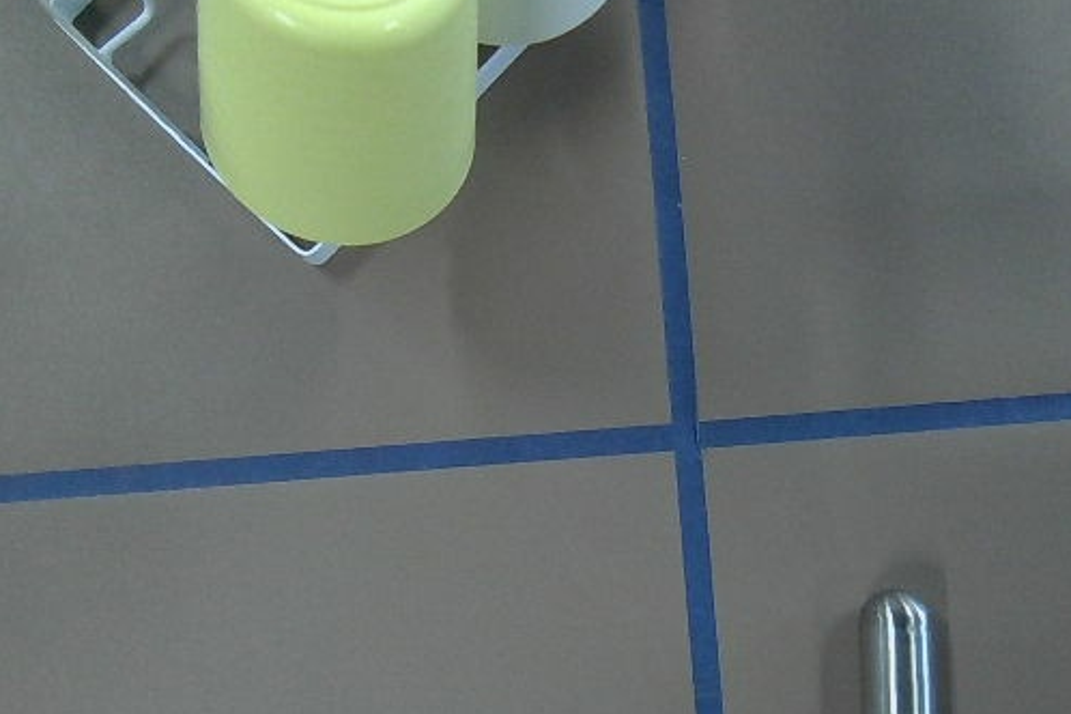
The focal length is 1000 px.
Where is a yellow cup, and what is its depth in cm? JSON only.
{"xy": [336, 67], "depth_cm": 21.3}
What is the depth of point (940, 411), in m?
0.360
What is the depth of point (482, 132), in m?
0.363
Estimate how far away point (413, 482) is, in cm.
35.9
